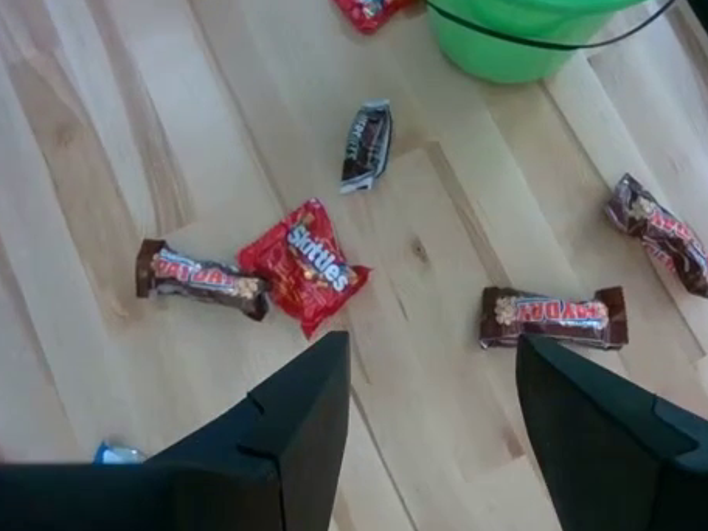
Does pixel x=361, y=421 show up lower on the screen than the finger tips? yes
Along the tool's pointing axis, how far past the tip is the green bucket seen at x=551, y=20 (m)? 0.191
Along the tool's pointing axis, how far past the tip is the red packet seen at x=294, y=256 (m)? 0.225
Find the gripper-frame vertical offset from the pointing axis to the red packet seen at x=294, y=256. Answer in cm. 5.2 down
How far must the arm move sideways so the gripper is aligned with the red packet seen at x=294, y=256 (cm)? 8.2 left
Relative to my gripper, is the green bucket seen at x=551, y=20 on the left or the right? right
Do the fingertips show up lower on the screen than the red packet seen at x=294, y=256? yes
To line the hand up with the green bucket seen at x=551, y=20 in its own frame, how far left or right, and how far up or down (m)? 0.067 right; 0.087 up
